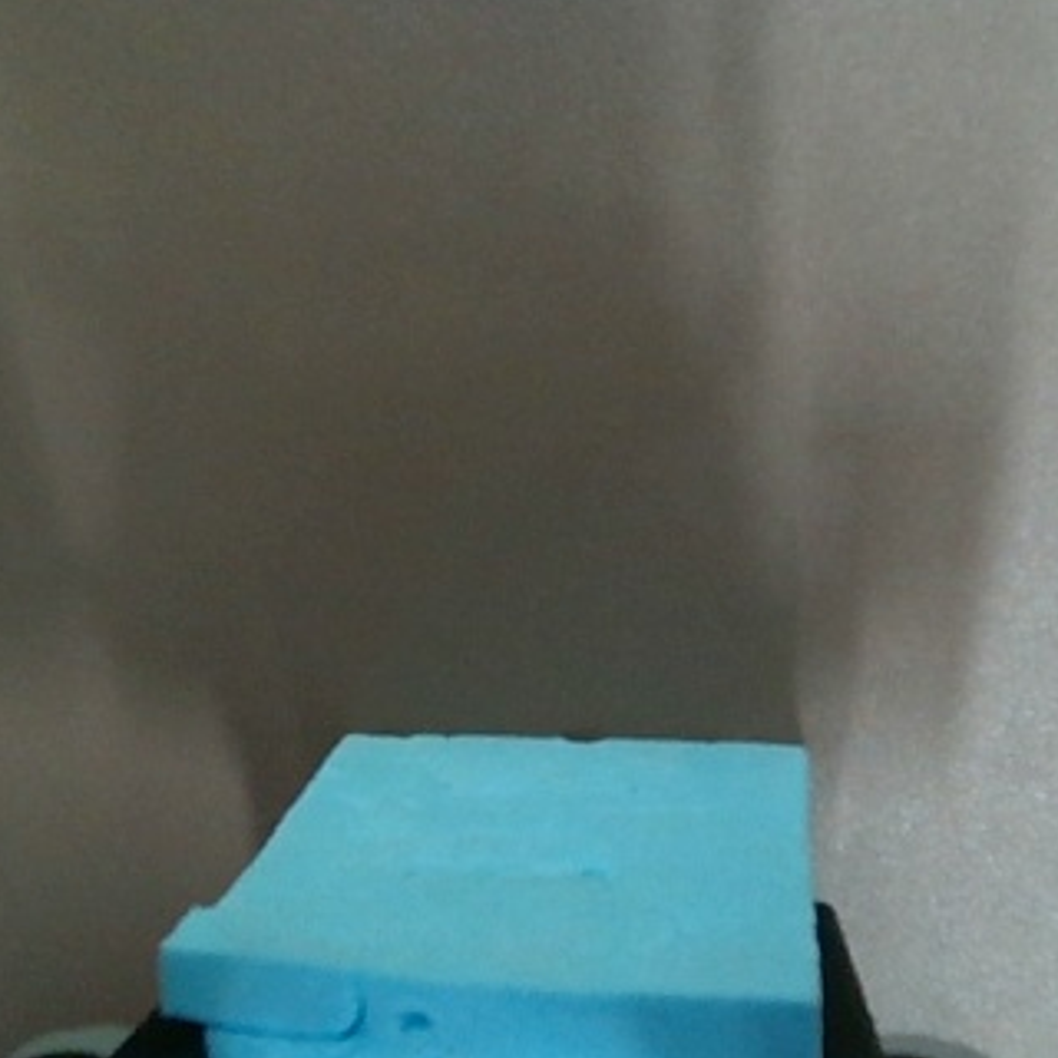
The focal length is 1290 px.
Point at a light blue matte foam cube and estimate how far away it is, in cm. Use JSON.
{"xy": [504, 983], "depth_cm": 11.1}
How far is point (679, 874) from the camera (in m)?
0.129
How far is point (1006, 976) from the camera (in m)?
0.171
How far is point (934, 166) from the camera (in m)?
0.143
